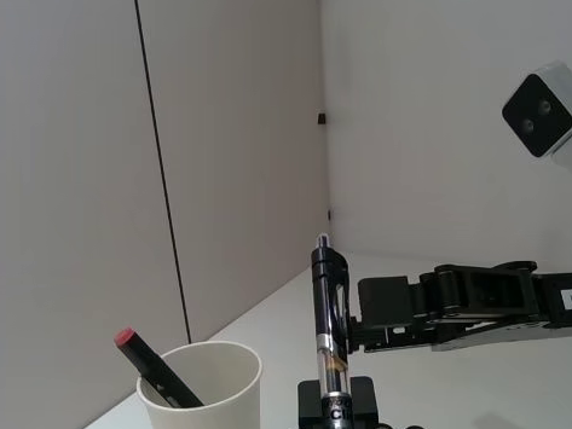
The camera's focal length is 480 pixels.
between the point at (542, 308) and the point at (504, 353) which is further from camera
Return JSON.
Answer: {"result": "point at (504, 353)"}
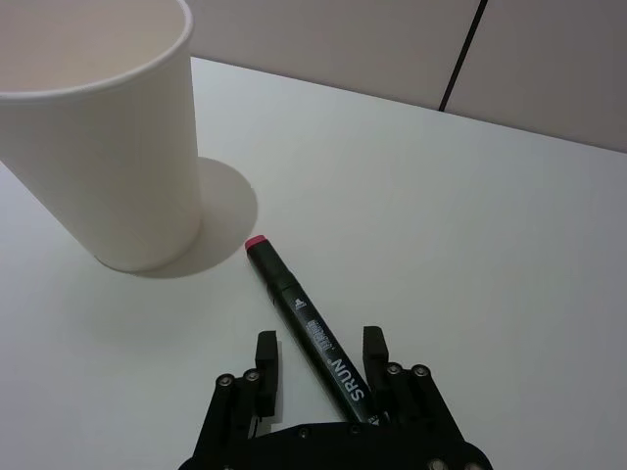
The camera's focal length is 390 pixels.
between the marker seen at (304, 318) and the cup seen at (99, 147) which is further from camera
Return JSON.
Answer: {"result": "marker"}
